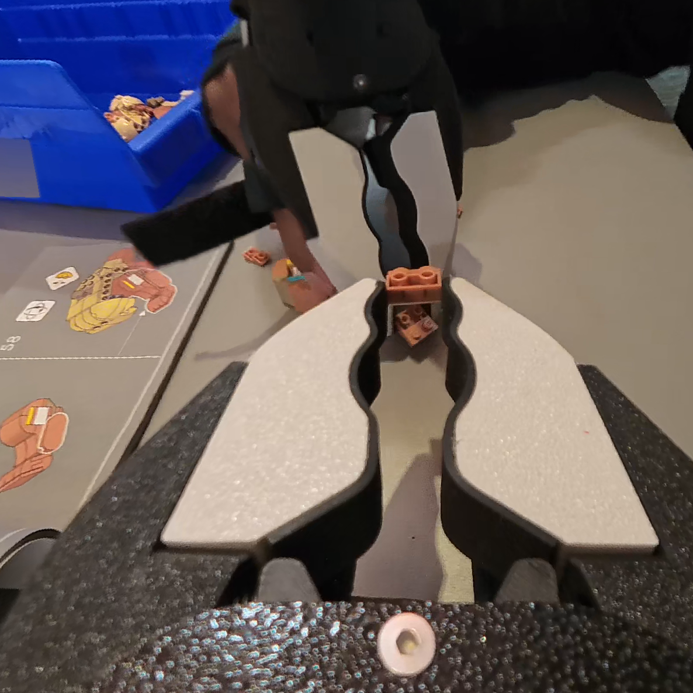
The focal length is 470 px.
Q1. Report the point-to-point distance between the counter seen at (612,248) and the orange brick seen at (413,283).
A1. 16.6 centimeters.

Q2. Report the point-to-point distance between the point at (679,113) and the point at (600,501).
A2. 36.6 centimeters.

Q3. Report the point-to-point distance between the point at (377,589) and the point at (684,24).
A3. 40.2 centimeters.

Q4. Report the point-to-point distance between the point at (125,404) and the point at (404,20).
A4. 20.7 centimeters.

